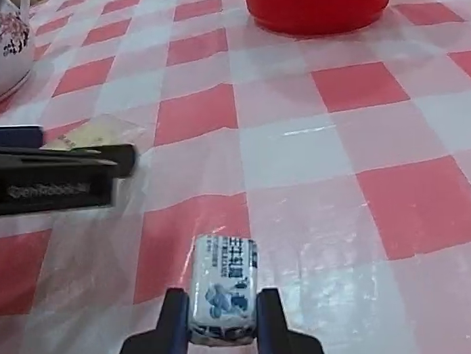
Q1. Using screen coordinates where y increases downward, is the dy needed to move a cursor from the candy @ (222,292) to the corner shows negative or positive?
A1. Negative

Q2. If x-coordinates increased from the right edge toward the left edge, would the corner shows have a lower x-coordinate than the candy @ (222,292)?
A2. No

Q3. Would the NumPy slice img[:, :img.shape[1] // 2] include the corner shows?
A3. Yes

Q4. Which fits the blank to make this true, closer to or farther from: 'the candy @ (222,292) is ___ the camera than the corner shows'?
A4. Closer to

